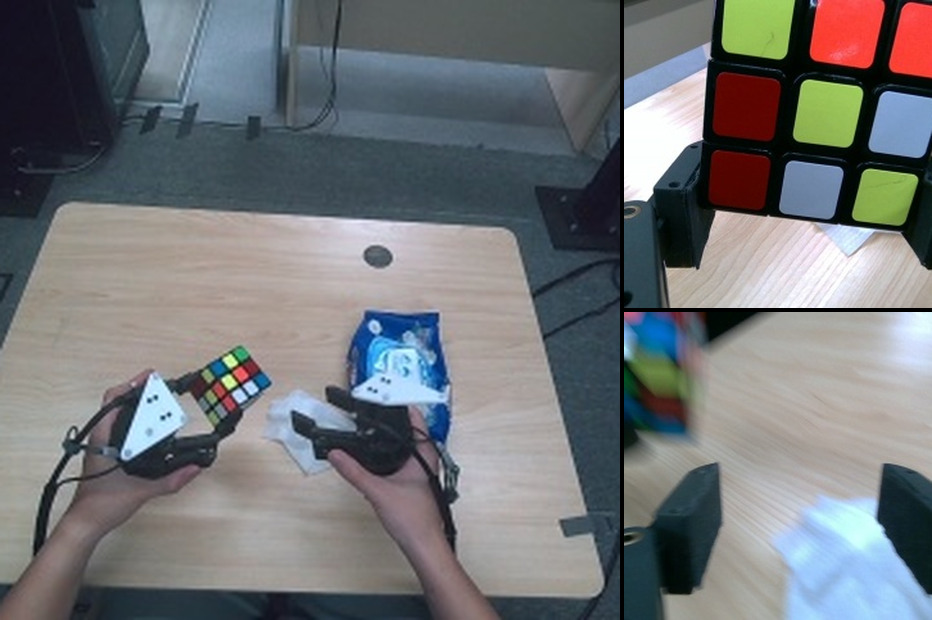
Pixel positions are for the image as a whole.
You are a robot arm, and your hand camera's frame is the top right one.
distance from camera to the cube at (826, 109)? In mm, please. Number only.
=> 74
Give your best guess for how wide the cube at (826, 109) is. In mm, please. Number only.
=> 17
